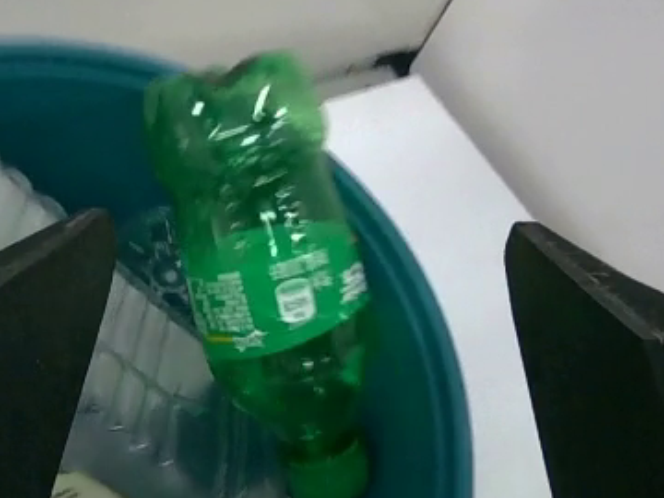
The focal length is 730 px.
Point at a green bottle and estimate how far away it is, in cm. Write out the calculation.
Location: (235, 137)
Edges: (194, 307), (360, 264)
Size in the image = √((360 - 194)² + (307 - 264)²) = 171 px
Physical size ≈ 5.6 cm
Depth = focal length × physical size / size in the image = 730 × 5.6 / 171 = 23.9 cm
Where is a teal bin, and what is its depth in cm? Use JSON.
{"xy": [59, 107], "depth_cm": 27.6}
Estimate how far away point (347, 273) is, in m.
0.238
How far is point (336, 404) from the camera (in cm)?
24.5
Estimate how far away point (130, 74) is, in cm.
27.4
